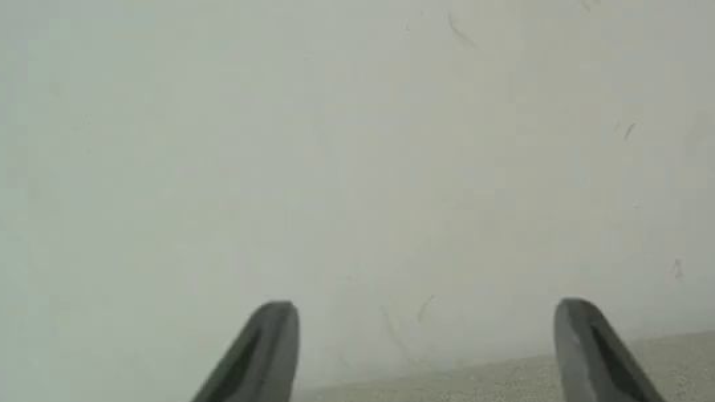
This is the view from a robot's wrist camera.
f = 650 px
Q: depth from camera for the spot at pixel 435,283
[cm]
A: 58.6cm
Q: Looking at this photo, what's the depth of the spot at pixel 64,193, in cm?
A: 62.6cm
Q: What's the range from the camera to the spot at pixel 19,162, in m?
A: 0.624m
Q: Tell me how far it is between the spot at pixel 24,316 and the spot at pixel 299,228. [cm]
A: 30.1cm
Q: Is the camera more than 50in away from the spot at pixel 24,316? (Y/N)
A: N
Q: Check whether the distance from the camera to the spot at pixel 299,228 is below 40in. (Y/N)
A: Y
